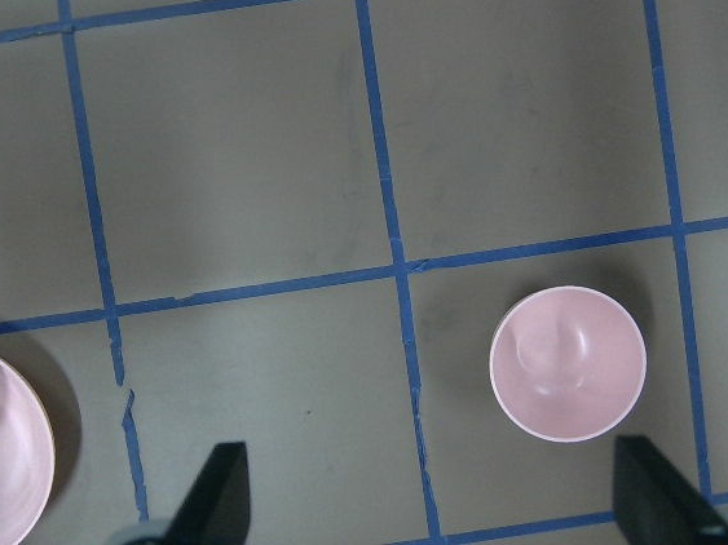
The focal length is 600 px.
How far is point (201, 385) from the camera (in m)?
0.51
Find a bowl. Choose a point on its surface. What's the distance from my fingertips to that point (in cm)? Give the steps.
Where the fingertips would meet: at (427, 453), depth ≈ 16.0 cm
Bowl: at (568, 358), depth ≈ 50.4 cm
Forward = object depth − fingertip depth = 50.4 − 16.0 = 34.4 cm
Right of the fingertips ≈ 14.4 cm
Down from the fingertips ≈ 4.4 cm
Straight-line distance = √(forward² + right² + down²) = √(34.4² + 14.4² + 4.4²) = 37.6 cm
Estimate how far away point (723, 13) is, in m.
0.49
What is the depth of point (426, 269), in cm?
50.3
